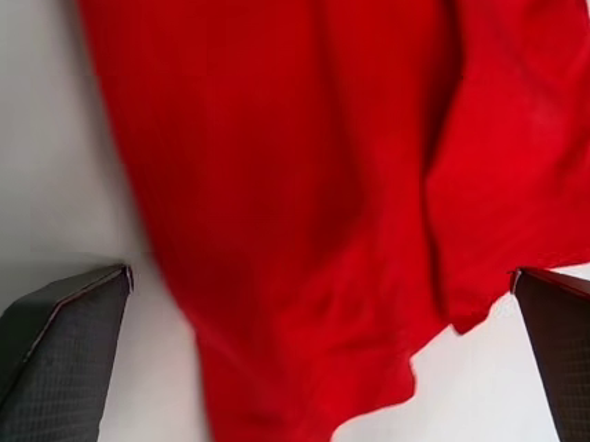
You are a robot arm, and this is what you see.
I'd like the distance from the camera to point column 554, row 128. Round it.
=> ~18 centimetres
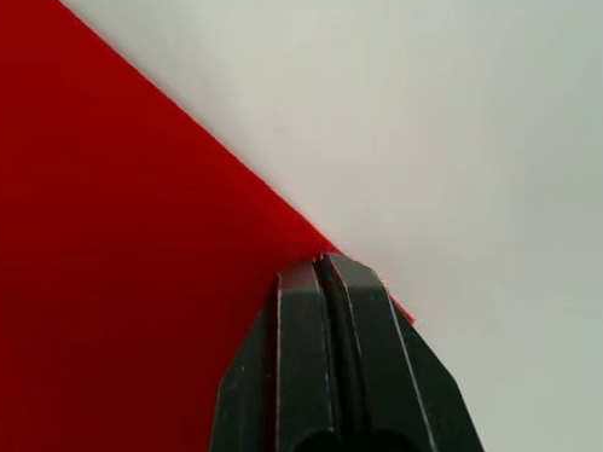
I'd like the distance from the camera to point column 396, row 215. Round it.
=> ~10 centimetres
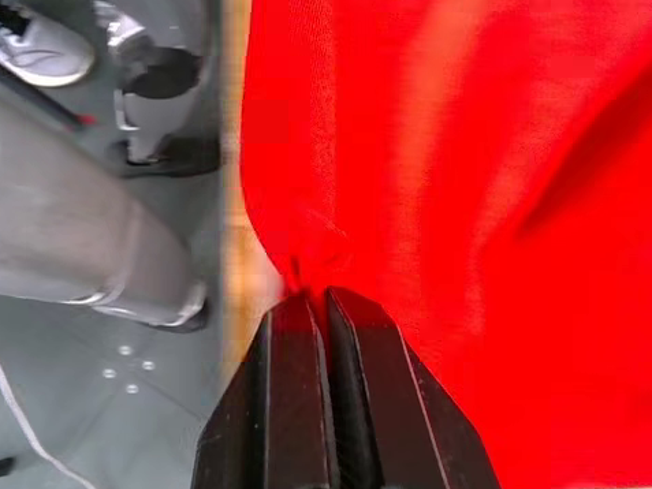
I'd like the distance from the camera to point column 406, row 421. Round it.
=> ~7 centimetres
